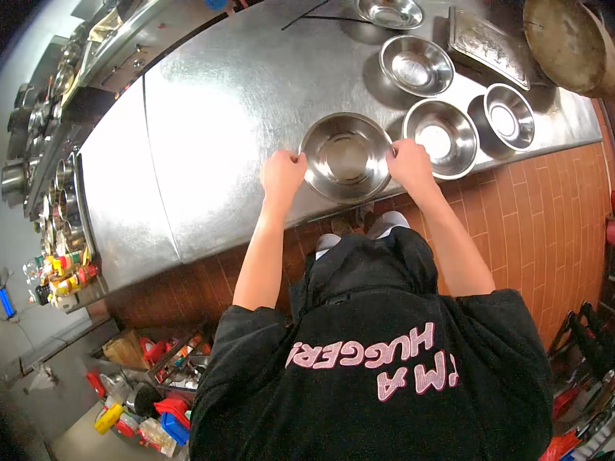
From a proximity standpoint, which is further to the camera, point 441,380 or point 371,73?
point 371,73

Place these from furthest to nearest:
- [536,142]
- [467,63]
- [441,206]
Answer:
[536,142]
[467,63]
[441,206]

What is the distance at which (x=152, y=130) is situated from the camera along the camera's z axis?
630 millimetres

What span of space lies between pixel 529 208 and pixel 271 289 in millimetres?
1793

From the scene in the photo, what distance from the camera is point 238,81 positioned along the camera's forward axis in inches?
21.95

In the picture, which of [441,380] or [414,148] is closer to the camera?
[441,380]

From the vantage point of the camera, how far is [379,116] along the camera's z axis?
1.690ft

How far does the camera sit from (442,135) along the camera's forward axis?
49.6cm

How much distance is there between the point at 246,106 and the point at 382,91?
1.197 ft

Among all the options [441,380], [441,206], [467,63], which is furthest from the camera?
[467,63]

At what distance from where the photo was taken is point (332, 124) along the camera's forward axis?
0.452 m

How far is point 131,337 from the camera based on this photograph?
5.557 feet

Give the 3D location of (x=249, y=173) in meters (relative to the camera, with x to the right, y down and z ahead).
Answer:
(-0.151, -0.151, 0.594)

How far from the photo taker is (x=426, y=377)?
0.188 meters

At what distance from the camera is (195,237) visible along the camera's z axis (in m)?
0.649

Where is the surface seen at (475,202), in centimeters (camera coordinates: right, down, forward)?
(105.5, -19.5, 121.3)

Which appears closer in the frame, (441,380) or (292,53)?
(441,380)

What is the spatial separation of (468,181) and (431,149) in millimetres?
1008

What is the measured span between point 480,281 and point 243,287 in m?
0.398

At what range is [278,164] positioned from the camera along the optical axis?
41.9 centimetres

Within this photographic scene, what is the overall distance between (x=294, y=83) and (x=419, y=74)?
34.4 cm

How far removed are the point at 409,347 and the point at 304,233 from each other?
1.228m

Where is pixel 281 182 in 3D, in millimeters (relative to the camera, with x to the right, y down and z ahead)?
(-46, -84, 409)
